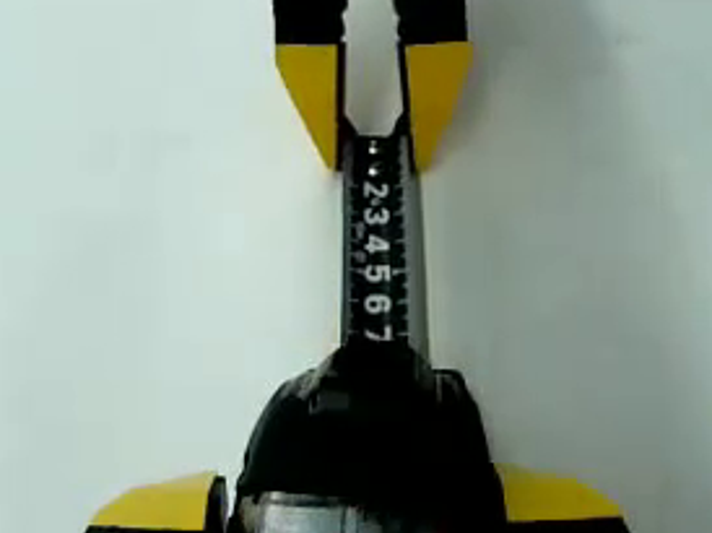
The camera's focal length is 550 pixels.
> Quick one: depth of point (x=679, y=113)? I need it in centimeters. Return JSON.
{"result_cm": 20.3}
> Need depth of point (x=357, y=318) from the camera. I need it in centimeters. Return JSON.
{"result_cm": 17.0}
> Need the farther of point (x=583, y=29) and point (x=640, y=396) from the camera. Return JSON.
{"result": "point (x=583, y=29)"}
